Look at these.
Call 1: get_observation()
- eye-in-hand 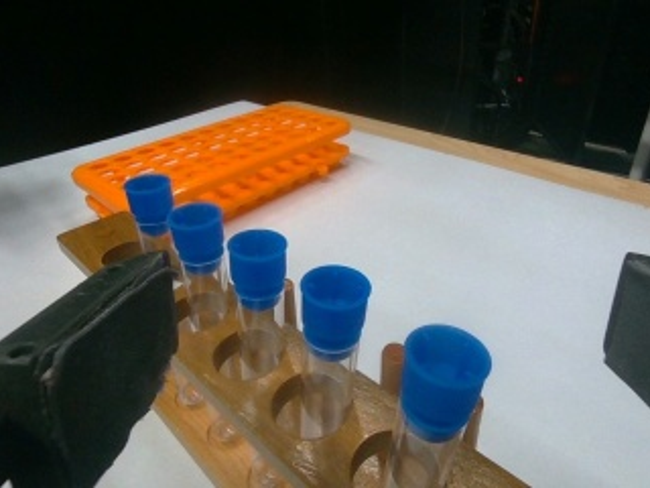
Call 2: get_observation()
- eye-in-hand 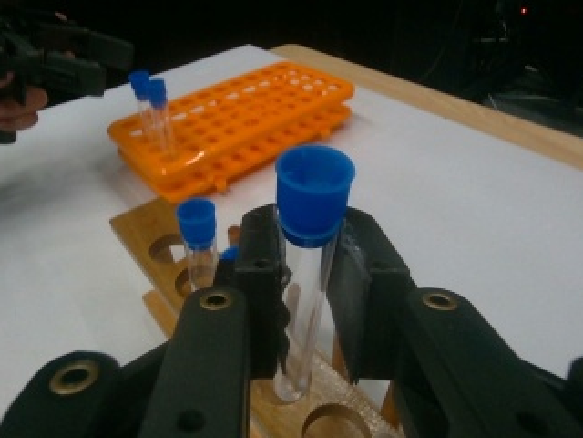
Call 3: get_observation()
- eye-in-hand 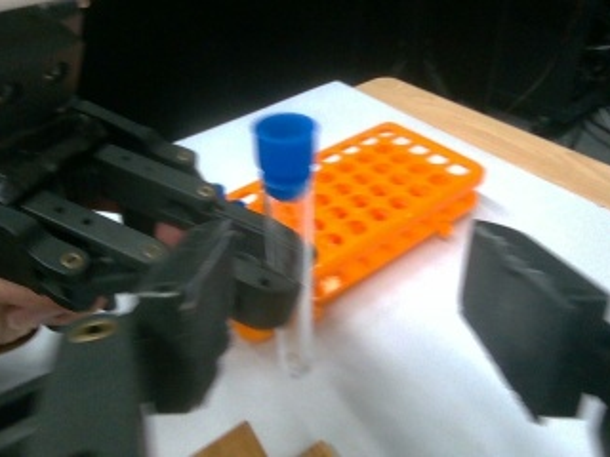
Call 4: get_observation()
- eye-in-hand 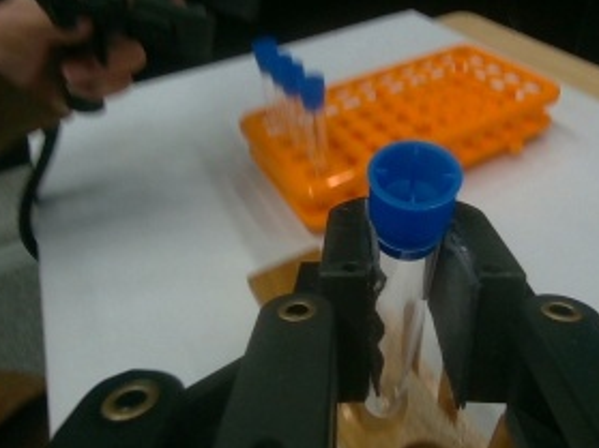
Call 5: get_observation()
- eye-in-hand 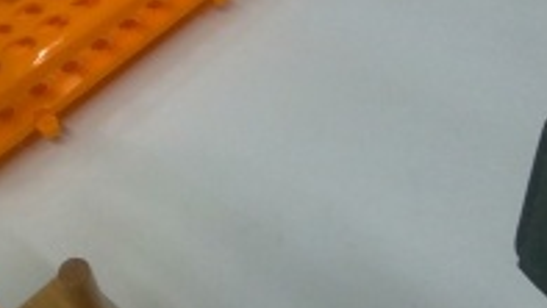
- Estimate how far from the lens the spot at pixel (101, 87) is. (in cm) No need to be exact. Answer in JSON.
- {"result_cm": 33}
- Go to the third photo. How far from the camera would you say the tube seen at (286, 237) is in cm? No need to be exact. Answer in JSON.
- {"result_cm": 13}
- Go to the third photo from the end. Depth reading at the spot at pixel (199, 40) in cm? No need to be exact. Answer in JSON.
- {"result_cm": 95}
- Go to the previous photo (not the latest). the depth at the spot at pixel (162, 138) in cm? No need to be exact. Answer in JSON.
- {"result_cm": 47}
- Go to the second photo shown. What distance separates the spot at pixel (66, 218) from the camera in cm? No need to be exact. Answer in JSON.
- {"result_cm": 36}
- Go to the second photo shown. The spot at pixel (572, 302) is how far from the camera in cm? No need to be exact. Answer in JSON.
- {"result_cm": 27}
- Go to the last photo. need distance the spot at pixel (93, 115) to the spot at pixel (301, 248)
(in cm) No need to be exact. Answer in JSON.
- {"result_cm": 14}
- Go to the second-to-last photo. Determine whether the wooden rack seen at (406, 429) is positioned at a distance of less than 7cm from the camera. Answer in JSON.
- {"result": false}
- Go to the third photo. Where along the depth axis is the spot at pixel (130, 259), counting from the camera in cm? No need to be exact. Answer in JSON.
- {"result_cm": 12}
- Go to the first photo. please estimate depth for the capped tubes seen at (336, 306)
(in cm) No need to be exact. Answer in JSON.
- {"result_cm": 10}
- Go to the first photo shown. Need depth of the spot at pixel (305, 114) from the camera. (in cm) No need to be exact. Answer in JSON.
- {"result_cm": 49}
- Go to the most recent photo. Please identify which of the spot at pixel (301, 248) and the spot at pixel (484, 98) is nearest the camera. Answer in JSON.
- {"result": "spot at pixel (301, 248)"}
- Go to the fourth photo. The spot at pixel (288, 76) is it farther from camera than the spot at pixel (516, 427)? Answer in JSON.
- {"result": true}
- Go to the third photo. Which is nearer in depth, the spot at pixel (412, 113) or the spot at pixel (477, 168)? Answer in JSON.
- {"result": "spot at pixel (477, 168)"}
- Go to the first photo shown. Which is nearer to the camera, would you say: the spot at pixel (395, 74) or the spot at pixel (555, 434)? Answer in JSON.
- {"result": "spot at pixel (555, 434)"}
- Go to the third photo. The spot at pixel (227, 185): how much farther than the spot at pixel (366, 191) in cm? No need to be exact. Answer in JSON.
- {"result_cm": 11}
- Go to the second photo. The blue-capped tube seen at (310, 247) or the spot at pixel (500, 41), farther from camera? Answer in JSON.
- {"result": "spot at pixel (500, 41)"}
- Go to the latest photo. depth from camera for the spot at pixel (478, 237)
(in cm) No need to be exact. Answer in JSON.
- {"result_cm": 26}
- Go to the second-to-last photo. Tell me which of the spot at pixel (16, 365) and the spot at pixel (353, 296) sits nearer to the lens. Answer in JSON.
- {"result": "spot at pixel (353, 296)"}
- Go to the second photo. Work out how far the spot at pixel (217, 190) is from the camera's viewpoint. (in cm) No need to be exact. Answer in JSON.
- {"result_cm": 38}
